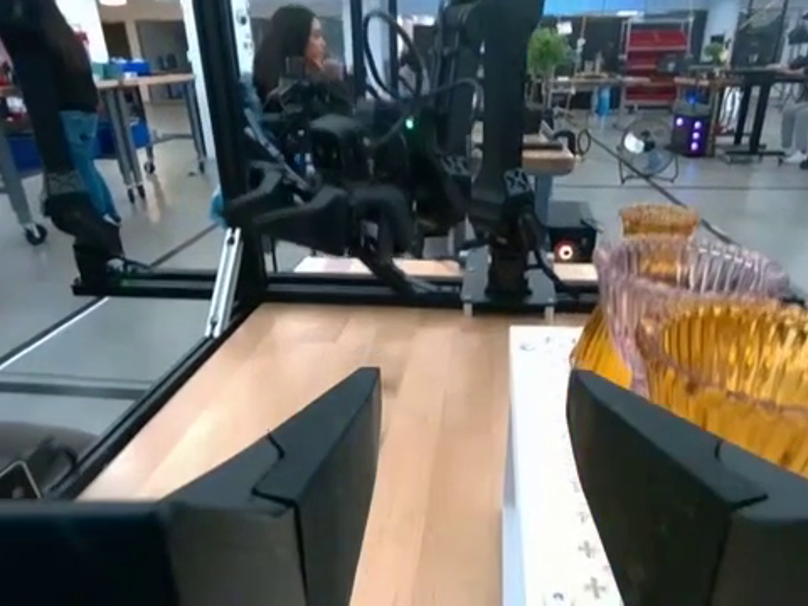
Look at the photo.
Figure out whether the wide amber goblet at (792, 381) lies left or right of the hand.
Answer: In this image, the wide amber goblet at (792, 381) sits on the gripper's right.
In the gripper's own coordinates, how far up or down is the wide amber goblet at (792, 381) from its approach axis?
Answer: The up/down offset of the wide amber goblet at (792, 381) from the tool axis, in the gripper's frame, is 1.0 in down.
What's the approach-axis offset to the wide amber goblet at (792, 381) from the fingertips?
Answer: In the gripper's forward direction, the gap from the tips to the wide amber goblet at (792, 381) measures 1.9 in.
